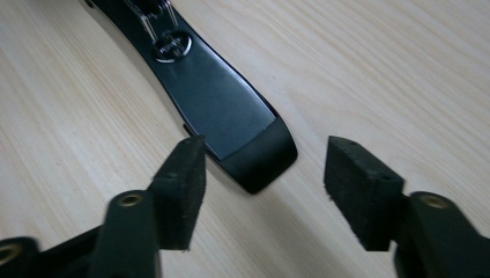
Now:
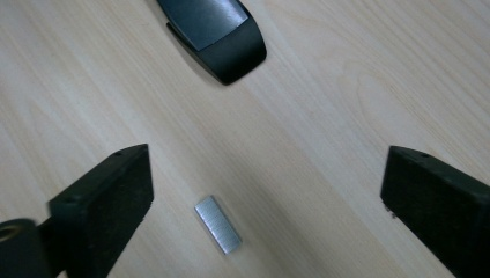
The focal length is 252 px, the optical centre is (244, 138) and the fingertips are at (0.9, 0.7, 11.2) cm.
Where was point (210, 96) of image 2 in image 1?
[236, 208]
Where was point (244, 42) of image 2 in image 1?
[272, 145]
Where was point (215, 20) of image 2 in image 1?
[238, 122]
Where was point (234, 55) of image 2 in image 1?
[261, 161]
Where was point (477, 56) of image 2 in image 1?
out of view
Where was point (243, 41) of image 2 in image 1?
[270, 144]
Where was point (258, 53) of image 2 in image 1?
[287, 155]
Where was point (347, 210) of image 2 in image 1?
out of view
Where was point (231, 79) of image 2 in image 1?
[258, 187]
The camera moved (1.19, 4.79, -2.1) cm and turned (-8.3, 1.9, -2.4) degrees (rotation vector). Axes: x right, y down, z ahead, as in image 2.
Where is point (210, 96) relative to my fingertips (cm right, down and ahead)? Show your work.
In image 1: (236, 208)
Lens distortion: small
Corrected for the turn = (236, 208) rotated by (8.3, -1.9, 2.4) degrees = (226, 169)
Parallax in y = 169 - 96 = 73 px
Pixels from centre = 169 - 138 = 31 px
Depth = (focal length × move down - pixels from centre × move ahead) / parallax = (252 × 4.79 - 31 × (-2.1)) / 73 = (1207.08 - (-65.1)) / 73 = 1272.18 / 73 = 17.4 cm
Right of the camera = (x - centre x) × depth / focal length = (210 - 244) × 17.4 / 252 = -2.3 cm
Down from the camera = (y - centre y) × depth / focal length = (96 - 138) × 17.4 / 252 = -2.9 cm
From the fingertips = (right, down, depth) - fingertips = (-2.3, -2.9, 17.4) - (0.9, 0.7, 11.2) = (-3.2, -3.6, 6.2) cm
If I closed now, would that point be between the fingertips? no
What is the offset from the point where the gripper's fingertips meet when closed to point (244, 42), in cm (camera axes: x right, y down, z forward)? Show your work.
In image 1: (272, 145)
Lens distortion: small
Corrected for the turn = (272, 145) rotated by (8.3, -1.9, 2.4) degrees = (264, 109)
Parallax in y = 109 - 42 = 67 px
Pixels from centre = 109 - 138 = -29 px
Depth = (focal length × move down - pixels from centre × move ahead) / parallax = (252 × 4.79 - (-29) × (-2.1)) / 67 = (1207.08 - 60.9) / 67 = 1146.18 / 67 = 17.1 cm
Right of the camera = (x - centre x) × depth / focal length = (244 - 244) × 17.1 / 252 = 0.0 cm
Down from the camera = (y - centre y) × depth / focal length = (42 - 138) × 17.1 / 252 = -6.5 cm
From the fingertips = (right, down, depth) - fingertips = (0.0, -6.5, 17.1) - (0.9, 0.7, 11.2) = (-0.9, -7.2, 5.9) cm
If I closed now, would that point be between the fingertips? no
